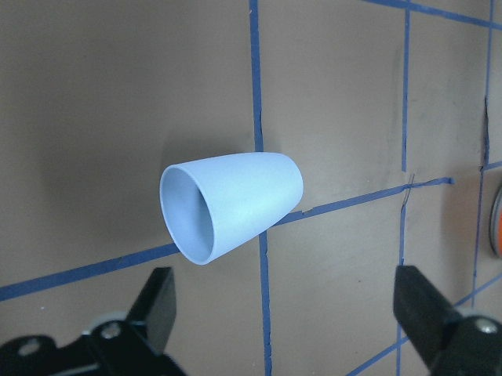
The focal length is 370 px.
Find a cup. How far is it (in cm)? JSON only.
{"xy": [222, 200], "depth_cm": 26.4}
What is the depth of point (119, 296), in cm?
30.3
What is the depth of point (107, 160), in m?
0.286
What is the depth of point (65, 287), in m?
0.279
